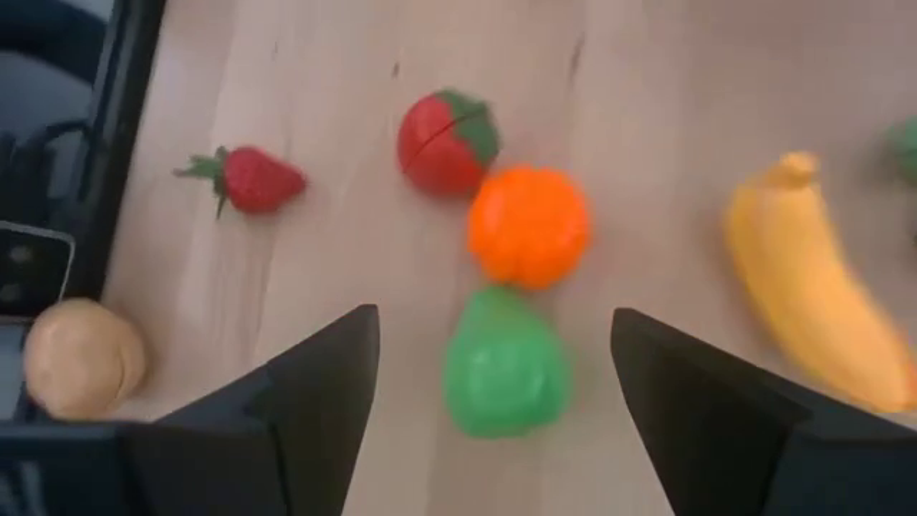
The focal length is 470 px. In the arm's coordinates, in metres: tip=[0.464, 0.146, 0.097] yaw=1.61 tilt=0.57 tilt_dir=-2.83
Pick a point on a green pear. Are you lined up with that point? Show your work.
Green pear: pixel (503, 364)
Spot straight below the gripper: (516, 340)
Gap right in the picture: about -0.004 m
Gap up in the picture: about -0.009 m
Picture right, in the arm's axes = (cos(yaw), sin(yaw)) = (cos(1.61), sin(1.61)) = (-0.039, 0.999)
Picture up, in the arm's axes = (-sin(yaw), cos(yaw)) = (-0.999, -0.039)
Move = gap right * picture right + gap up * picture up = -0.004 * (-0.039, 0.999) + (-0.009) * (-0.999, -0.039) = (0.009, -0.004) m
Target = tip + move = (0.464, 0.146) + (0.009, -0.004) = (0.473, 0.142) m
Length of the move = sqrt(0.009^2 + (-0.004)^2) = 0.010 m
Lined up (within 0.02 m)? 0.010 < 0.02, so yes
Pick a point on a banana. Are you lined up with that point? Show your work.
Banana: pixel (805, 298)
Spot straight below the gripper: (516, 340)
Gap right in the picture: about 0.106 m
Gap up in the picture: about 0.015 m
Picture right, in the arm's axes = (cos(yaw), sin(yaw)) = (cos(1.61), sin(1.61)) = (-0.039, 0.999)
Picture up, in the arm's axes = (-sin(yaw), cos(yaw)) = (-0.999, -0.039)
Move = gap right * picture right + gap up * picture up = 0.106 * (-0.039, 0.999) + 0.015 * (-0.999, -0.039) = (-0.019, 0.105) m
Target = tip + move = (0.464, 0.146) + (-0.019, 0.105) = (0.445, 0.251) m
Length of the move = sqrt((-0.019)^2 + 0.105^2) = 0.107 m
Lined up (within 0.02 m)? 0.107 >= 0.02, so no
